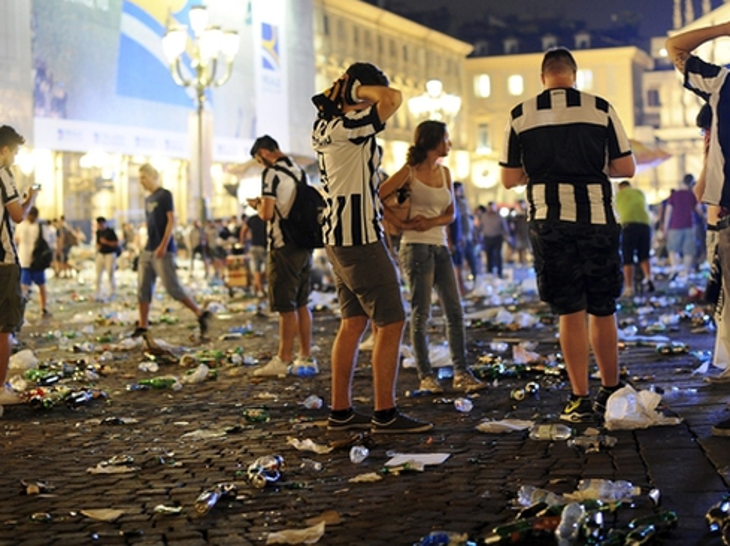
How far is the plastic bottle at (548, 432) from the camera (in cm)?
610.9
